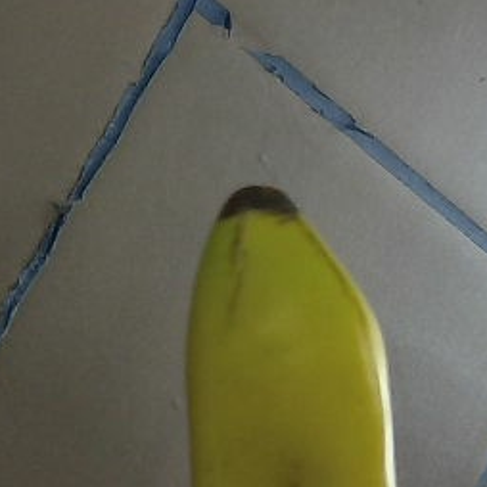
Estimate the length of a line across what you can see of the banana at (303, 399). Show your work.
True span ≈ 3.0 cm
Opposite edges: (190, 406), (387, 394)
Span in the image = √((387 − 190)² + (406 − 394)²) = 197 px
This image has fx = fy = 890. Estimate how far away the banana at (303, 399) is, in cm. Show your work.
Distance from the camera = focal length × true span ÷ span in the image = 890 × 3.0 ÷ 197 = 13.6 cm
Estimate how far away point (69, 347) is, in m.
0.386
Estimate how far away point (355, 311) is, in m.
0.138
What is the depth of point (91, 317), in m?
0.389
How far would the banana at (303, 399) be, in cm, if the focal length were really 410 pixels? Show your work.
Distance from the camera = focal length × true span ÷ span in the image = 410 × 3.0 ÷ 197 = 6.2 cm
